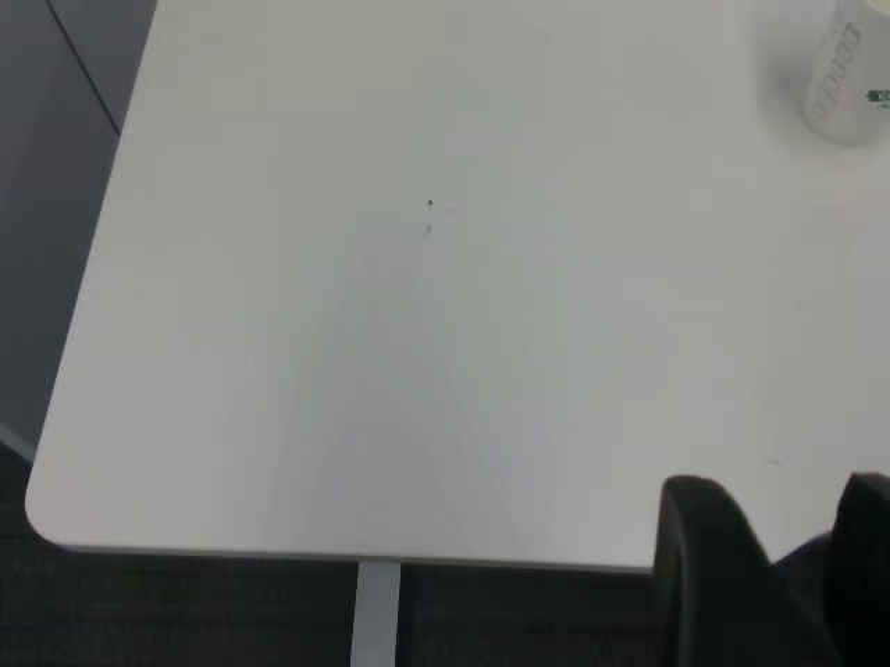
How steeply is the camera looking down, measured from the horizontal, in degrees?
63°
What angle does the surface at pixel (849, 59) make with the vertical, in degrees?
0°
